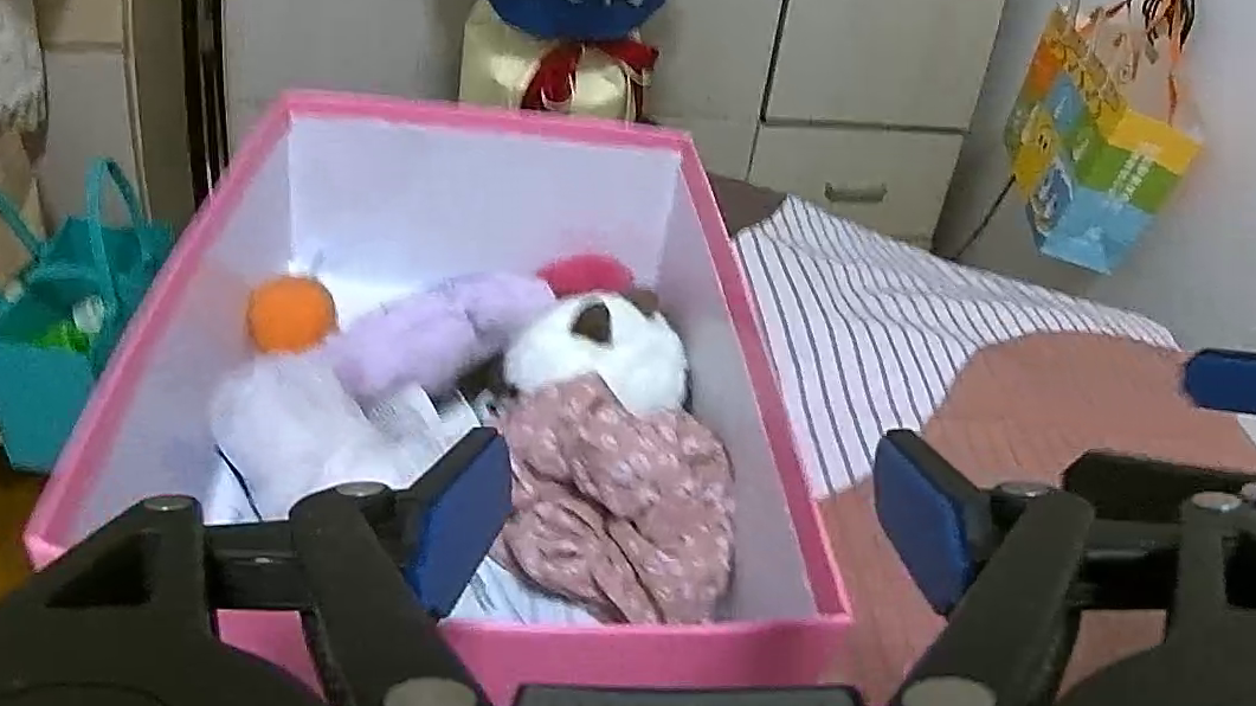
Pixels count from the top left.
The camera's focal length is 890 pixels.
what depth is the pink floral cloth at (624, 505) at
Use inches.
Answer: approx. 11.4 in
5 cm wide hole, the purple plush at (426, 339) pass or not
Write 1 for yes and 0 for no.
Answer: 1
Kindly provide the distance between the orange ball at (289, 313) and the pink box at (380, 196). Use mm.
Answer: approx. 88 mm
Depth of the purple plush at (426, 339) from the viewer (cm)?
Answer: approx. 30.5 cm
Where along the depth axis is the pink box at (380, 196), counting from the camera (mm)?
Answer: approx. 426 mm
